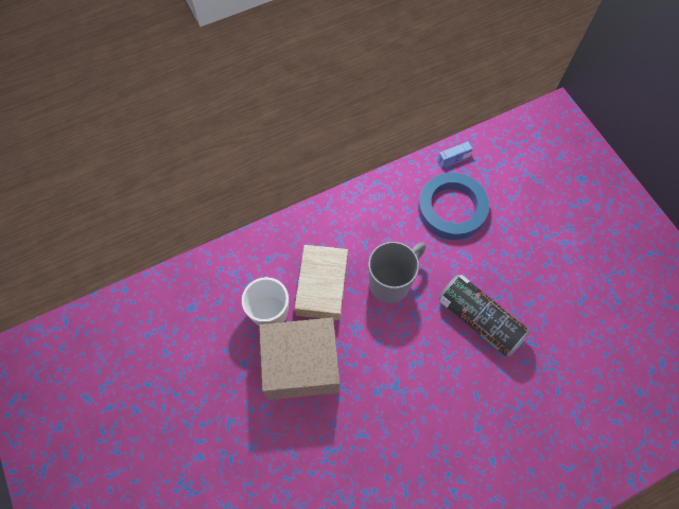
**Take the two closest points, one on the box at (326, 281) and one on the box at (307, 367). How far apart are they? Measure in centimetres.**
1.8 centimeters

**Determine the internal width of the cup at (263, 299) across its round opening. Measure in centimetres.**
6.1 centimeters

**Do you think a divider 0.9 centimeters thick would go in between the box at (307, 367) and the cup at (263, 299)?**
no

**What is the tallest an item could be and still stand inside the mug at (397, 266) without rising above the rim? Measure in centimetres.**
8.0 centimeters

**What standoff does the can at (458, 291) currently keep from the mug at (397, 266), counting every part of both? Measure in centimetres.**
4.4 centimeters

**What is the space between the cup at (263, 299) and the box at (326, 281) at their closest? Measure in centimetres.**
0.9 centimeters

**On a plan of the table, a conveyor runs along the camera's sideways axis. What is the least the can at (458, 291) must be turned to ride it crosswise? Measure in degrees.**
47 degrees

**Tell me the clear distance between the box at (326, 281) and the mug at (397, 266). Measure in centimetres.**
3.6 centimeters

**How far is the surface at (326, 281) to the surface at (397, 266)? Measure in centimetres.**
12.1 centimeters

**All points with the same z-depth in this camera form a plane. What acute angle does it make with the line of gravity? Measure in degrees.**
67 degrees

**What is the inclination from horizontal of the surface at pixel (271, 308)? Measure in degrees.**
0 degrees

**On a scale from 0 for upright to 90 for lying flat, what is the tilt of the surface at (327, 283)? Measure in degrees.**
90 degrees

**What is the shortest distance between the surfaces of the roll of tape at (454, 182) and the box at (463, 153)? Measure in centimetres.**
2.1 centimeters

